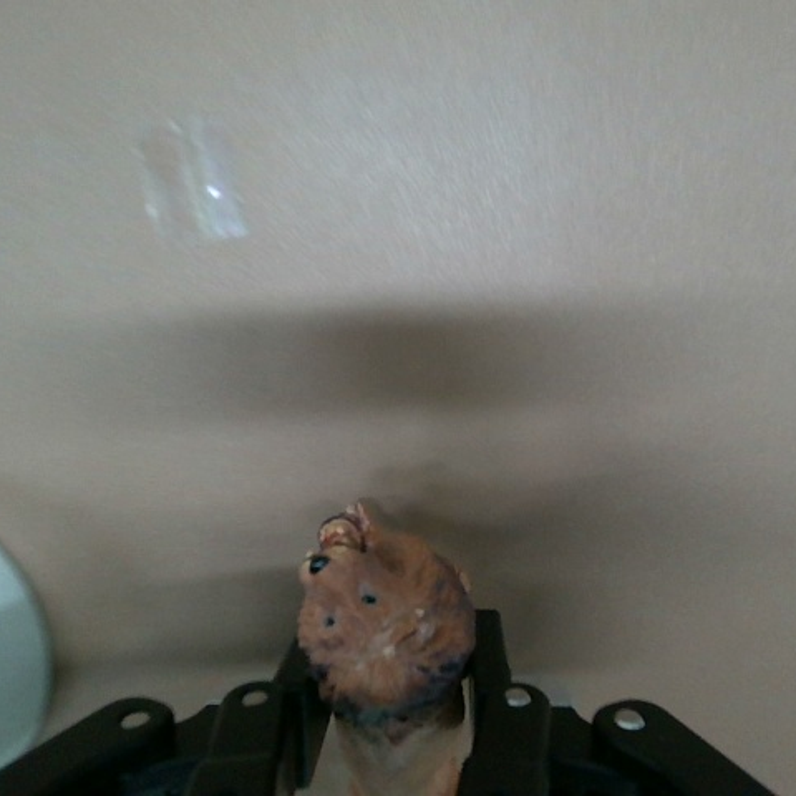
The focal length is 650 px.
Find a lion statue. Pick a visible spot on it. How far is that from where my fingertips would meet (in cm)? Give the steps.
Where the fingertips would meet: pixel (401, 648), depth ≈ 16.4 cm
Lion statue: pixel (385, 639), depth ≈ 11.4 cm
Forward = object depth − fingertip depth = 11.4 − 16.4 = -5.0 cm
Right of the fingertips ≈ 0.0 cm
Down from the fingertips ≈ -2.1 cm
Total distance = √(forward² + right² + down²) = √((-5.0)² + 0.0² + (-2.1)²) = 5.4 cm
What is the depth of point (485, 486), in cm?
18.5
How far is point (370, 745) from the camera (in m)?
0.12
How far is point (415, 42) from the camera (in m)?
0.16
